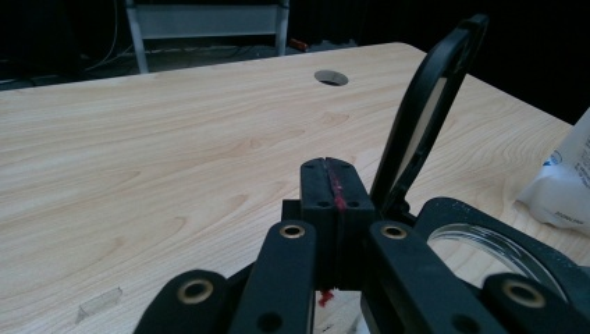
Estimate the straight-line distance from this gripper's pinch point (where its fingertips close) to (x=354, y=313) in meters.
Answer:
0.11

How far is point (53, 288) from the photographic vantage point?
173mm

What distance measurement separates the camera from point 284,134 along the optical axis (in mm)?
314

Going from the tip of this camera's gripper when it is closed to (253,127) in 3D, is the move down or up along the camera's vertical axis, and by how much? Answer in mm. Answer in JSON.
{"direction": "up", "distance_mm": 49}

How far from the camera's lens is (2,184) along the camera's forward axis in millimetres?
221

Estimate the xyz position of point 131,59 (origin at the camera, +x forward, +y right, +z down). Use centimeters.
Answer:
(156.2, -85.3, -56.4)

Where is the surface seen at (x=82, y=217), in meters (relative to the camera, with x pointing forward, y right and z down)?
(0.209, -0.148, 0.035)

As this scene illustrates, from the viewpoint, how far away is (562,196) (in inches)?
9.48

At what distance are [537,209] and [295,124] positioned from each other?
237 millimetres

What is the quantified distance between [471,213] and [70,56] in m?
1.49

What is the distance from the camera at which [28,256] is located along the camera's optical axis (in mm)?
184

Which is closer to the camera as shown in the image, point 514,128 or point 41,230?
point 41,230

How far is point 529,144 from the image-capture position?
365 mm

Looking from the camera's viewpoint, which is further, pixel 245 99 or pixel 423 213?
pixel 245 99

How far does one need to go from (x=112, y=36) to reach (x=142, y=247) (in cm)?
165.6

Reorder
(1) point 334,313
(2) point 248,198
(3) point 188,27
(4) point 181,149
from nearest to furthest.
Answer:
1. (1) point 334,313
2. (2) point 248,198
3. (4) point 181,149
4. (3) point 188,27

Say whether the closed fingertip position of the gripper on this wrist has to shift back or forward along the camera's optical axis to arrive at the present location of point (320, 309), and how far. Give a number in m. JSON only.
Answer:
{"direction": "forward", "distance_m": 0.070}

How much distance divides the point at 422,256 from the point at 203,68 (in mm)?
396

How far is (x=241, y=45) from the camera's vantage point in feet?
5.52

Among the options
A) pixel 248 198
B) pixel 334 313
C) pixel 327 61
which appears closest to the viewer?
pixel 334 313

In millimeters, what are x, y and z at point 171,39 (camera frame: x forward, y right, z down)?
(1517, -624, -645)

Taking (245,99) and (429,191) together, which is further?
(245,99)

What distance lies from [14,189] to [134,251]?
10.9cm

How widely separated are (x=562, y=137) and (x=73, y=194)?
539 mm

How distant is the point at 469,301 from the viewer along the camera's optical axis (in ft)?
0.17

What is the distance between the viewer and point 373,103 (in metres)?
0.39

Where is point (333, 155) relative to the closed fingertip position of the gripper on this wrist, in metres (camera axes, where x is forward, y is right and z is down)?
(0.186, 0.028, -0.019)
